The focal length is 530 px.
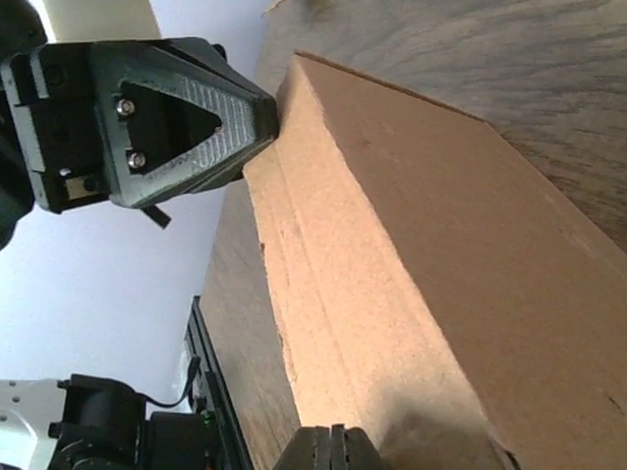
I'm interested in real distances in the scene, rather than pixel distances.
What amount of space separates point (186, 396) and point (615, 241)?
2.003ft

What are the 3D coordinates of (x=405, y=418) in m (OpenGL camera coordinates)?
(0.015, -0.031, -0.088)

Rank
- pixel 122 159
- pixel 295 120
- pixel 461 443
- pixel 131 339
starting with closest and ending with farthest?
pixel 461 443, pixel 295 120, pixel 122 159, pixel 131 339

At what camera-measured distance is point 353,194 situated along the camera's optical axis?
4.90 inches

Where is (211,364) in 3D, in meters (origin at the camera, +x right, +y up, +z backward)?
(-0.121, -0.153, -0.623)

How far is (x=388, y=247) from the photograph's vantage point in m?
0.105

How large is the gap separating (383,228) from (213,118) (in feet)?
0.478

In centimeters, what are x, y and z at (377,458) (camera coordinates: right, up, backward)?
(0.9, -3.2, -7.6)

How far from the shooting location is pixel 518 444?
6.9 centimetres

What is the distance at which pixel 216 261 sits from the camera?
686 mm

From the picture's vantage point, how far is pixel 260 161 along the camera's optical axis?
20.1cm

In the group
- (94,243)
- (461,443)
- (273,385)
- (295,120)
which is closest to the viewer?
(461,443)

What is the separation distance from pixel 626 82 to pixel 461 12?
119 mm

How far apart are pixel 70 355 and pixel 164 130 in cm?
64.5

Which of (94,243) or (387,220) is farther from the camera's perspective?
(94,243)

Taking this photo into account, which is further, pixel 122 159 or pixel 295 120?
pixel 122 159

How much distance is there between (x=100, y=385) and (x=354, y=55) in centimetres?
35.5

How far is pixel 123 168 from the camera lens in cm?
22.1

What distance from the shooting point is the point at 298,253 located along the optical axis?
0.481ft

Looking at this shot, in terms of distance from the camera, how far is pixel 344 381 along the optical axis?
0.108m

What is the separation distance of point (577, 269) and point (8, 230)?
0.301m

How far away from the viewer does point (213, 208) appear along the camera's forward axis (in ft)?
2.510

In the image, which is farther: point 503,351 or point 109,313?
point 109,313
